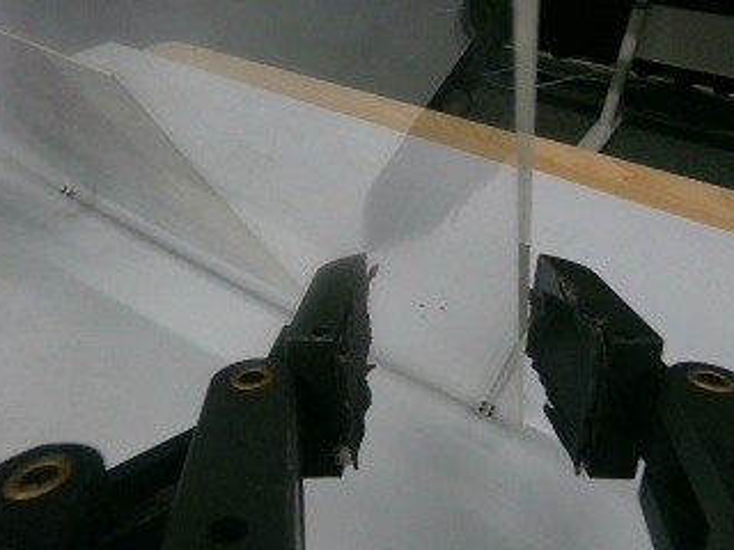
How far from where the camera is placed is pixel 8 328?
277 millimetres

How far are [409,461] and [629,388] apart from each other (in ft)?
0.501

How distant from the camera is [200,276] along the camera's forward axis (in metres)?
0.298

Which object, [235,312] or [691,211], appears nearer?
[235,312]

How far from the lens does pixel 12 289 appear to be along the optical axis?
0.981 ft

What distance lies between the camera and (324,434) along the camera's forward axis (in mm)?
79

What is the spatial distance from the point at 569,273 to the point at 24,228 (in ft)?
1.191

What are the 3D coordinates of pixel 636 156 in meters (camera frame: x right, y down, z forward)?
(0.871, -0.382, 1.548)

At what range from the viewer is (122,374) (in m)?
0.251

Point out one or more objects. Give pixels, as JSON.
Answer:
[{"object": "clear upright plate", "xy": [466, 207]}]

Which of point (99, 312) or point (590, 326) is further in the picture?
point (99, 312)

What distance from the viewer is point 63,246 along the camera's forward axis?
326 millimetres

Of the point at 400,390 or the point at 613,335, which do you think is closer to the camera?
the point at 613,335

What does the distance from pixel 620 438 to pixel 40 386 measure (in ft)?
0.864

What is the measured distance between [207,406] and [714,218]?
15.51 inches

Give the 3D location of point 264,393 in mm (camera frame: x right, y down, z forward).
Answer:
(-14, 16, 68)

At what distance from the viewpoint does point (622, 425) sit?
0.242 ft

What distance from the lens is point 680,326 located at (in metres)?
0.253
